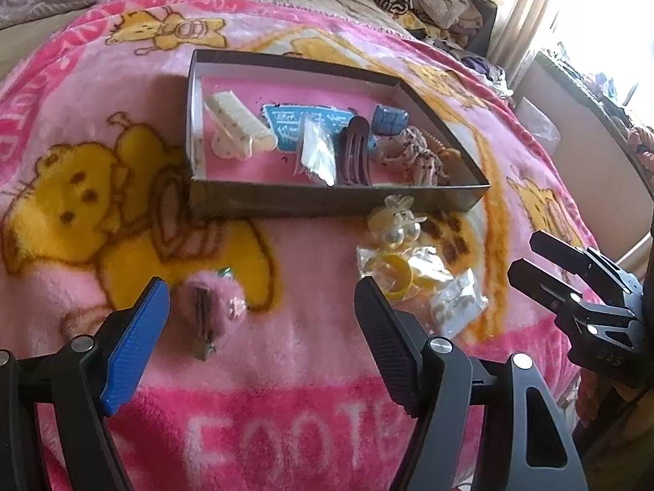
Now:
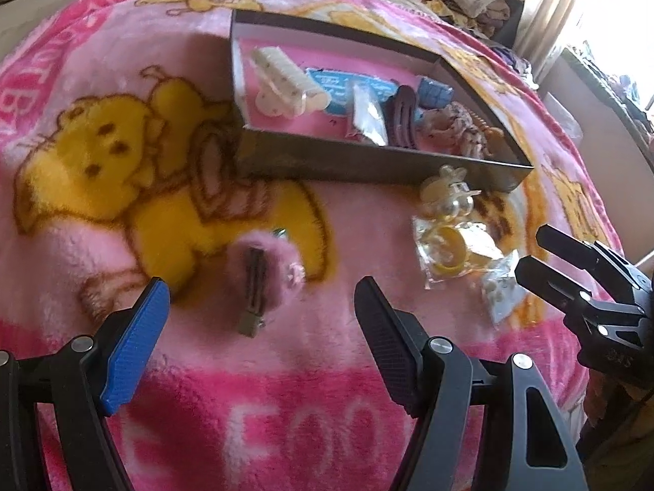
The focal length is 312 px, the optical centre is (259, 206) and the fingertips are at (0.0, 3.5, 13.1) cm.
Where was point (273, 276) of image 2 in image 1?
[216, 311]
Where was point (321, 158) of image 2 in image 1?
[267, 200]
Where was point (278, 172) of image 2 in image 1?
[229, 213]
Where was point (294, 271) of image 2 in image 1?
[234, 305]
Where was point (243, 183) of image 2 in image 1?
[198, 225]
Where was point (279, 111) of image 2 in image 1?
[232, 154]
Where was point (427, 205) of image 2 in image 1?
[374, 234]
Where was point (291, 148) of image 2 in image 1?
[237, 194]
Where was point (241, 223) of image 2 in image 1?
[194, 262]
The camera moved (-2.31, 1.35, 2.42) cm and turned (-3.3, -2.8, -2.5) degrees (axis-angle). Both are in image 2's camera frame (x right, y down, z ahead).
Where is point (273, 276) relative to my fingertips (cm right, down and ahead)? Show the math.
In image 1: (216, 311)
Lens distortion: small
Corrected for the turn = (216, 311) rotated by (3.3, 2.8, 2.5) degrees = (228, 289)
Parallax in x = 228 − 273 = -45 px
Pixels from centre = 228 − 259 = -31 px
Depth = (focal length × move right − pixels from centre × move ahead) ÷ parallax = (312 × (-2.31) − (-31) × 2.42) ÷ (-45) = (-720.72 − (-75.02)) ÷ (-45) = -645.7 ÷ (-45) = 14.3 cm
Right of the camera = (x − centre x) × depth ÷ focal length = (273 − 259) × 14.3 ÷ 312 = 0.6 cm
Down from the camera = (y − centre y) × depth ÷ focal length = (276 − 206) × 14.3 ÷ 312 = 3.2 cm
Offset = (right, down, depth) − fingertips = (0.6, 3.2, 14.3) − (0.0, 3.5, 13.1) = (0.6, -0.3, 1.2) cm
Would the fingertips close on that exact spot? maybe
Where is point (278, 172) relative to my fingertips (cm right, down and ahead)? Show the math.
In image 1: (229, 213)
Lens distortion: small
Corrected for the turn = (229, 213) rotated by (3.3, 2.8, 2.5) degrees = (244, 194)
Parallax in x = 244 − 278 = -34 px
Pixels from centre = 244 − 259 = -15 px
Depth = (focal length × move right − pixels from centre × move ahead) ÷ parallax = (312 × (-2.31) − (-15) × 2.42) ÷ (-34) = (-720.72 − (-36.3)) ÷ (-34) = -684.42 ÷ (-34) = 20.1 cm
Right of the camera = (x − centre x) × depth ÷ focal length = (278 − 259) × 20.1 ÷ 312 = 1.2 cm
Down from the camera = (y − centre y) × depth ÷ focal length = (172 − 206) × 20.1 ÷ 312 = -2.2 cm
Offset = (right, down, depth) − fingertips = (1.2, -2.2, 20.1) − (0.0, 3.5, 13.1) = (1.2, -5.7, 7.0) cm
Would the fingertips close on that exact spot? no
